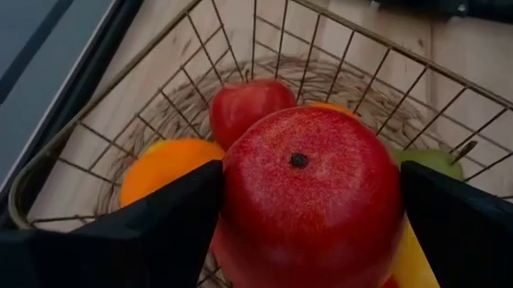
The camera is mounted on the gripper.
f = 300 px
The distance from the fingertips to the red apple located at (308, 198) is 0.02 m.
